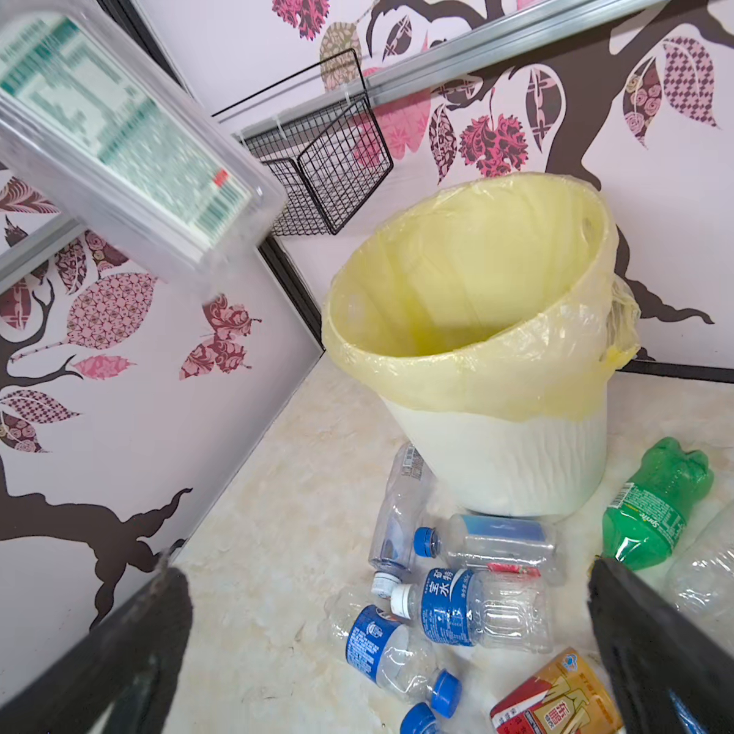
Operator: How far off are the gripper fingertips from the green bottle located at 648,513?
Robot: Distance is 40.0 cm.
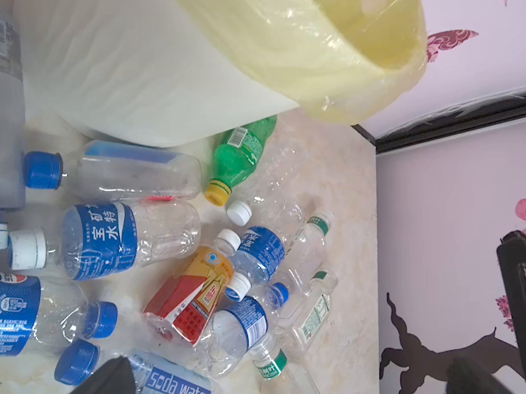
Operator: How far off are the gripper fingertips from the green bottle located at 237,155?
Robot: Distance is 36.4 cm.
